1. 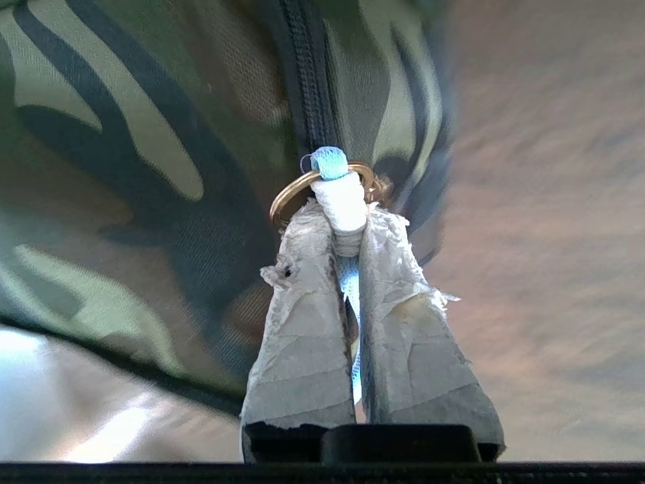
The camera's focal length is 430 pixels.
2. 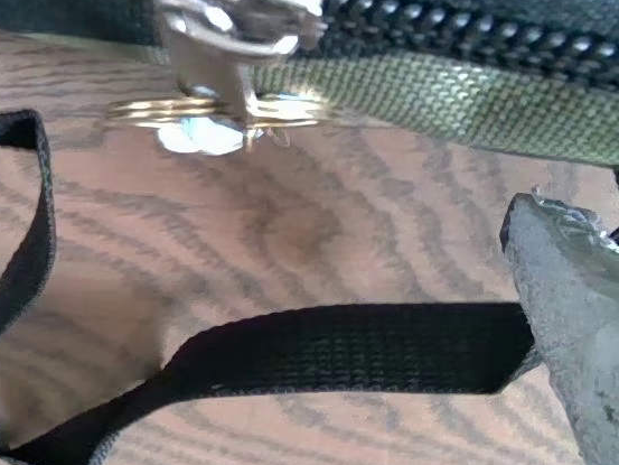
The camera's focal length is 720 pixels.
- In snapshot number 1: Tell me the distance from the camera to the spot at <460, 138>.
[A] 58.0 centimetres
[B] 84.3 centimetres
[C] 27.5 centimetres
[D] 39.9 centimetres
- [C]
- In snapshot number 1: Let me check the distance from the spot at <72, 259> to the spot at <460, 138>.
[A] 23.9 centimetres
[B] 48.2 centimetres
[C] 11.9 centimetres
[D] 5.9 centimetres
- [A]
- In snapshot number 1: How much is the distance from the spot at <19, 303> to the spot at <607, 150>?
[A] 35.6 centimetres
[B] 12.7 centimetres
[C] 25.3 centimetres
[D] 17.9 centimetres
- [A]
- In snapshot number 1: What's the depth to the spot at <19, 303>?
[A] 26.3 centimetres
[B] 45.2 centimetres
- [A]
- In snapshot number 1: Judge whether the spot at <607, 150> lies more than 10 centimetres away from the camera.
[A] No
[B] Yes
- [B]
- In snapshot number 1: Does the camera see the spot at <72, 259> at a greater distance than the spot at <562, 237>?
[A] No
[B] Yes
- [A]
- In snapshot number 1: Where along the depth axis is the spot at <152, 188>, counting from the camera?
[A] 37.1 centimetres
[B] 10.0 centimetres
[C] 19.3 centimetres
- [C]
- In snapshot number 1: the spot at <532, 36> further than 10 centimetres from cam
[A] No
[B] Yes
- [B]
